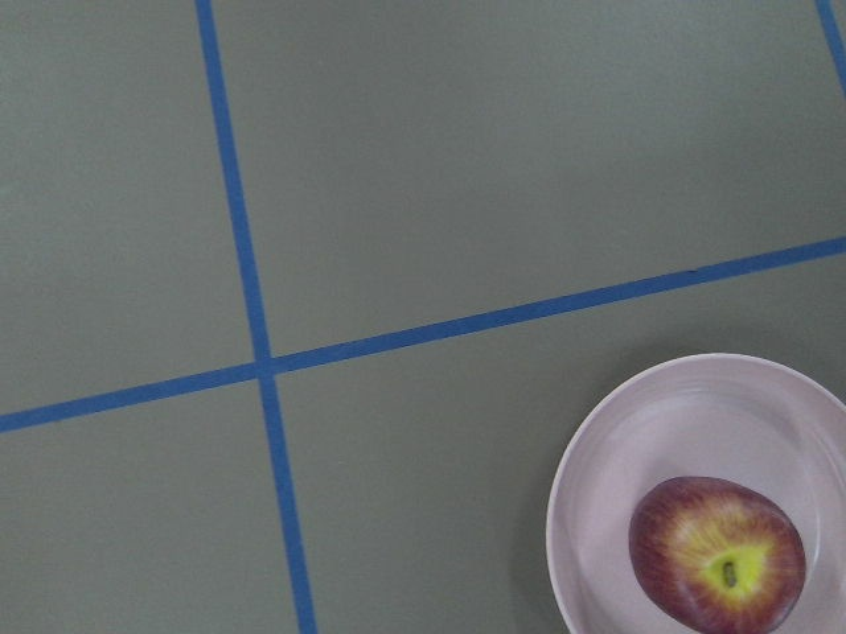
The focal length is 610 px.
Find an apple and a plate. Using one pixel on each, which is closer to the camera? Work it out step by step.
Apple: pixel (718, 554), depth: about 28.2 cm
Plate: pixel (747, 422), depth: about 33.8 cm
Depths: 28.2 < 33.8
Closer to the camera: apple
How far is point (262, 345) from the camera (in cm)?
34.1
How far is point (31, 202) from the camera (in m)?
0.342
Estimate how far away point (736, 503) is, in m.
0.294
